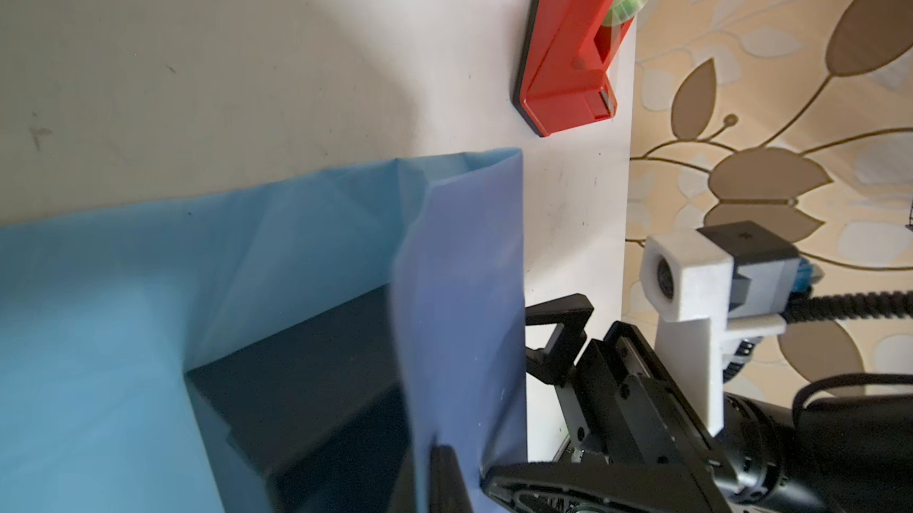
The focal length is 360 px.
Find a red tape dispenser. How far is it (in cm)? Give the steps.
Position in the image: (563, 97)
Opposite edges: (528, 28), (617, 47)
Span in the image = √((617 - 528)² + (47 - 28)²) = 91 px
Real span ≈ 7.3 cm
Distance from the camera = focal length × real span / span in the image = 360 × 7.3 / 91 = 28.9 cm
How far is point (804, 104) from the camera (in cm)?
50.0
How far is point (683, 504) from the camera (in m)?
0.137
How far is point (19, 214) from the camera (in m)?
0.099
